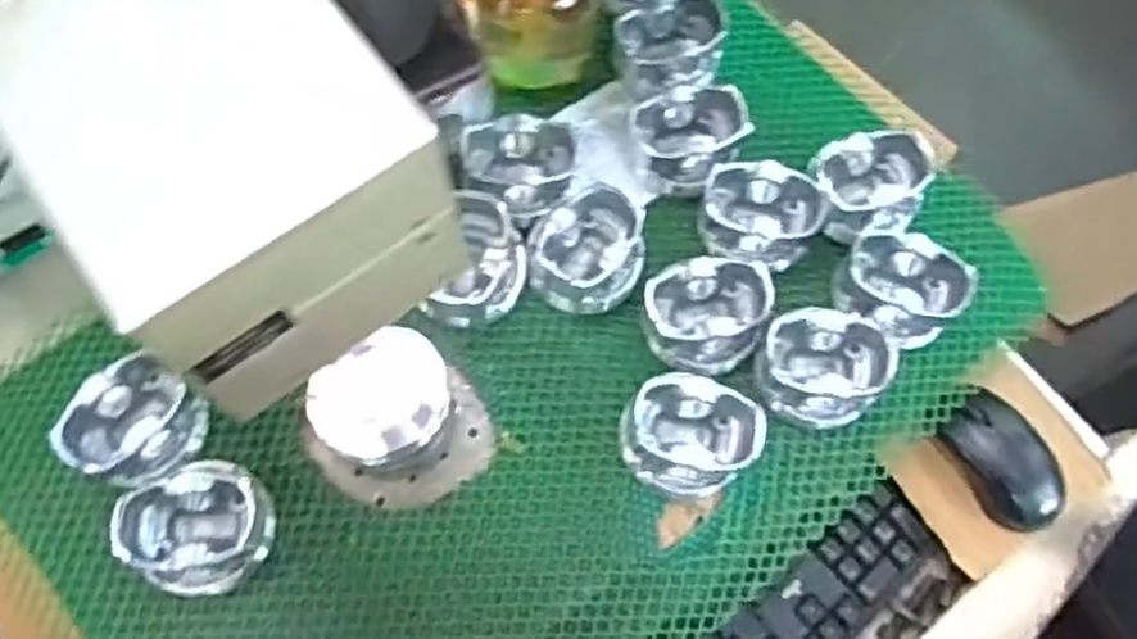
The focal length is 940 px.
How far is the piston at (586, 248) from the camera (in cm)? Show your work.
Edge pixels: (596, 182), (596, 314)
Real span: about 9.3 cm
Span in the image = 314 - 182 = 132 px
Depth = focal length * real span / span in the image = 940 * 9.3 / 132 = 66.2 cm
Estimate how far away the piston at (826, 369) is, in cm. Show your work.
Edge pixels: (753, 368), (898, 368)
Real span: about 9.8 cm
Span in the image = 898 - 753 = 145 px
Depth = focal length * real span / span in the image = 940 * 9.8 / 145 = 63.5 cm
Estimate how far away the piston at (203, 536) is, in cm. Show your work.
Edge pixels: (108, 525), (276, 525)
Real span: about 10.6 cm
Span in the image = 276 - 108 = 168 px
Depth = focal length * real span / span in the image = 940 * 10.6 / 168 = 59.3 cm
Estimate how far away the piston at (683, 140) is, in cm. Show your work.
Edge pixels: (628, 128), (754, 128)
Real span: about 9.5 cm
Span in the image = 754 - 628 = 126 px
Depth = focal length * real span / span in the image = 940 * 9.5 / 126 = 70.9 cm
